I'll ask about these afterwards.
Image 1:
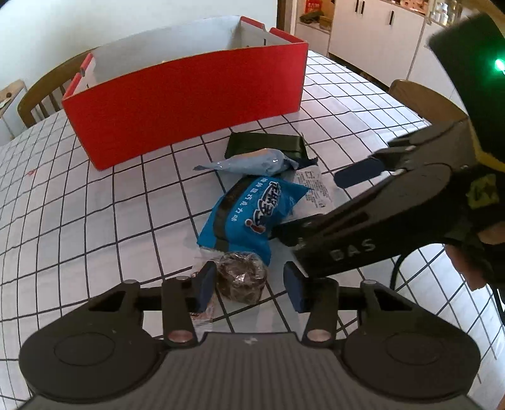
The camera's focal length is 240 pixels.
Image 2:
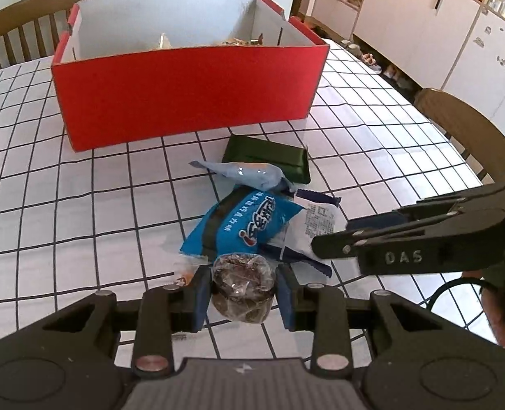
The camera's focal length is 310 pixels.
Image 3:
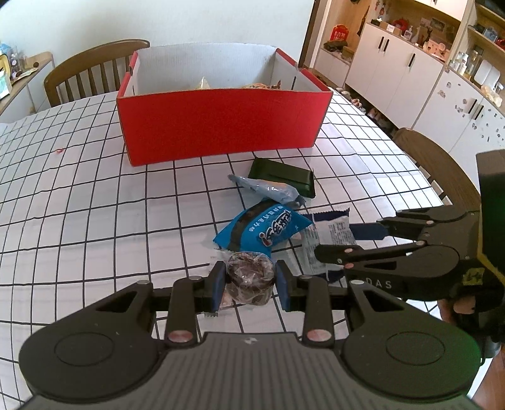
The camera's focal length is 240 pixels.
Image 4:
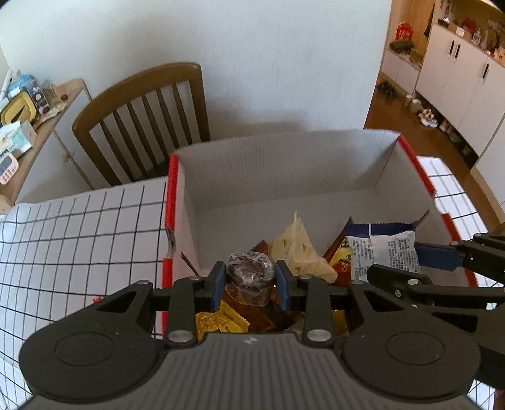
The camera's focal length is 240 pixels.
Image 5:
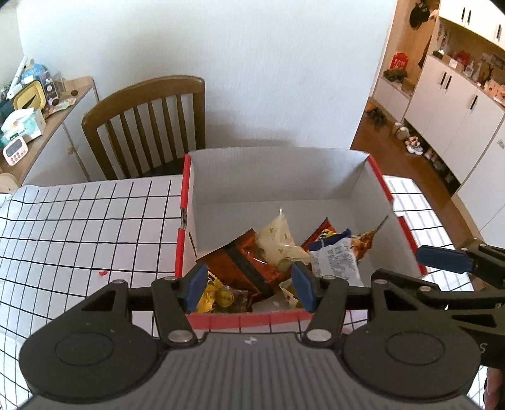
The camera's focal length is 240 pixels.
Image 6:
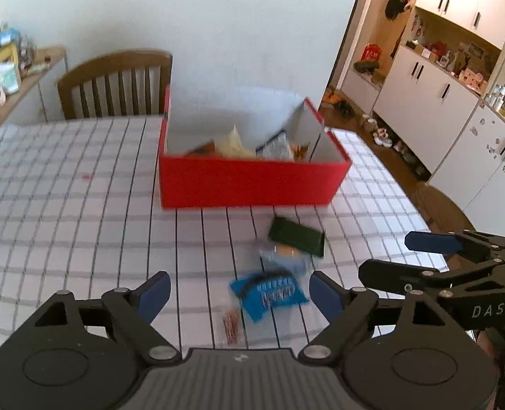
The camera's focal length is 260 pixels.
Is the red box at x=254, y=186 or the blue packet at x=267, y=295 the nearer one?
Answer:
The blue packet.
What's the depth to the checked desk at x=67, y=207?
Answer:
34.3 centimetres.
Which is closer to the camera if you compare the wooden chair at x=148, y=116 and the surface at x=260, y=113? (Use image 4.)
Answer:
The wooden chair at x=148, y=116.
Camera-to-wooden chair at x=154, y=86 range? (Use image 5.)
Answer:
67.6 centimetres.
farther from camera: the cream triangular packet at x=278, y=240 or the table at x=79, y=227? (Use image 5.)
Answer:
The table.
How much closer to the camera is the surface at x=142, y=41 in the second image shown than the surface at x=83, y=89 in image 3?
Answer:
26.3 centimetres.
